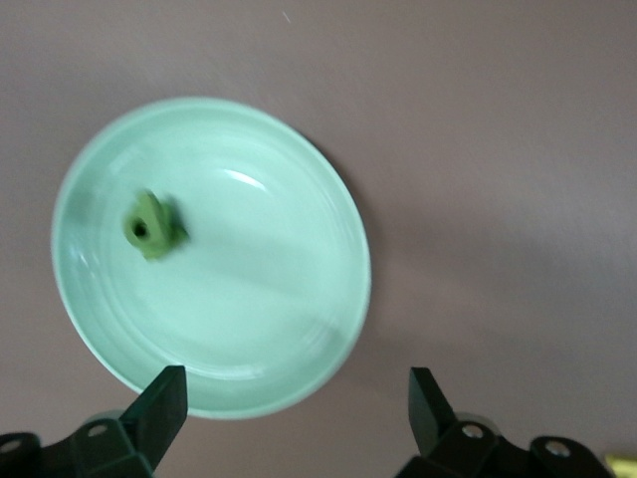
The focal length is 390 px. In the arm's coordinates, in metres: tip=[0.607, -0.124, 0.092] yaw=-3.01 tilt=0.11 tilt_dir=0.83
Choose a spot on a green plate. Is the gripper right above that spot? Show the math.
Green plate: pixel (329, 319)
Going straight down, the gripper lands at: (318, 316)
Error right in the image ≈ 0.008 m
Error up in the image ≈ -0.001 m
Image right, in the arm's axes = (cos(yaw), sin(yaw)) = (cos(-3.01), sin(-3.01)) = (-0.991, -0.131)
Image up, in the arm's axes = (-sin(yaw), cos(yaw)) = (0.131, -0.991)
Move = error right * image right + error up * image up = 0.008 * (-0.991, -0.131) + (-0.001) * (0.131, -0.991) = (-0.008, 0.000) m
Target = tip + move = (0.607, -0.124) + (-0.008, 0.000) = (0.599, -0.124) m
Distance to move = sqrt((-0.008)^2 + 0.000^2) = 0.008 m
Lined up (within 0.02 m)? 0.008 < 0.02, so yes
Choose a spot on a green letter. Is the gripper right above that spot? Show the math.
Green letter: pixel (149, 225)
Going straight down, the gripper lands at: (318, 316)
Error right in the image ≈ -0.098 m
Error up in the image ≈ 0.063 m
Image right, in the arm's axes = (cos(yaw), sin(yaw)) = (cos(-3.01), sin(-3.01)) = (-0.991, -0.131)
Image up, in the arm's axes = (-sin(yaw), cos(yaw)) = (0.131, -0.991)
Move = error right * image right + error up * image up = -0.098 * (-0.991, -0.131) + 0.063 * (0.131, -0.991) = (0.105, -0.050) m
Target = tip + move = (0.607, -0.124) + (0.105, -0.050) = (0.712, -0.174) m
Distance to move = sqrt(0.105^2 + (-0.050)^2) = 0.116 m
Lined up (within 0.02 m)? 0.116 >= 0.02, so no
